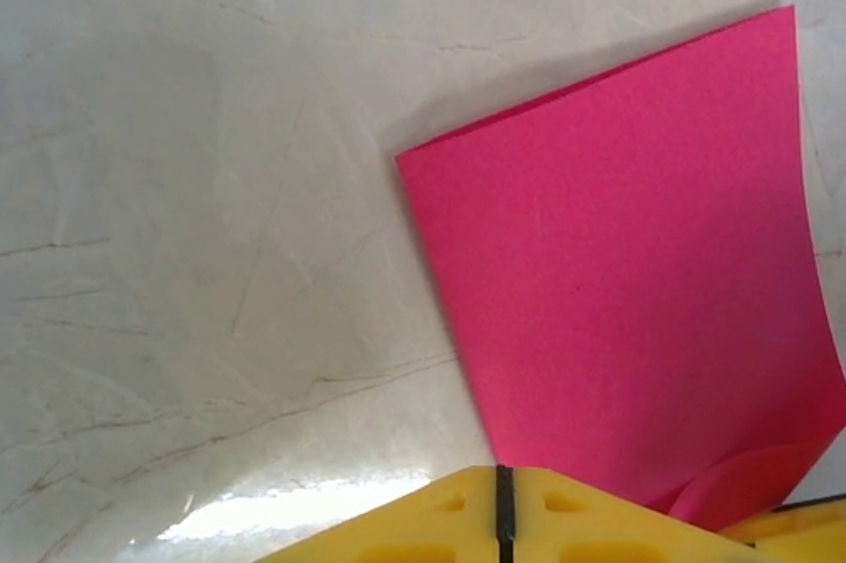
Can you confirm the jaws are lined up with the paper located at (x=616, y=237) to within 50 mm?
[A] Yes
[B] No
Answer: A
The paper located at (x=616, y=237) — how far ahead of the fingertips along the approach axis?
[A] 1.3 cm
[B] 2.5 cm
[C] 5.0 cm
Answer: C
